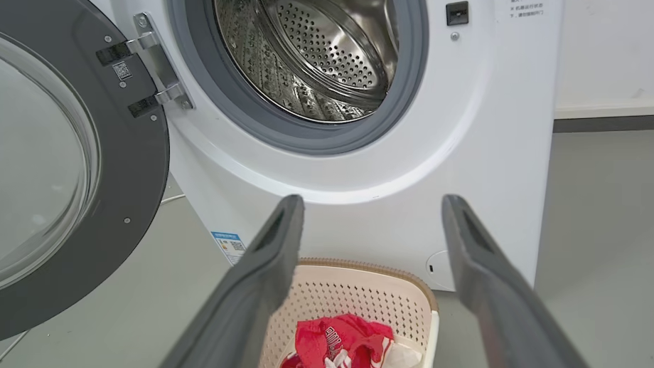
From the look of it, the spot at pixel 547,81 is 33.5 cm from the camera.
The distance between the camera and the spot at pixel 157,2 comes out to 48.0 cm.
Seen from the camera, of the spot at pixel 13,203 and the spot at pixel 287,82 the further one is the spot at pixel 287,82.
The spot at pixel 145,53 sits 50.7 cm from the camera.
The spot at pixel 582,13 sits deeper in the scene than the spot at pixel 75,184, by 27.3 cm.
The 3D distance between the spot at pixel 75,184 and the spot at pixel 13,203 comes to 6.4 cm.
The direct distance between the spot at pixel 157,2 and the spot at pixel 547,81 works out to 48.7 cm.
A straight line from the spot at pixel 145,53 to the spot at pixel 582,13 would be 90.2 cm long.
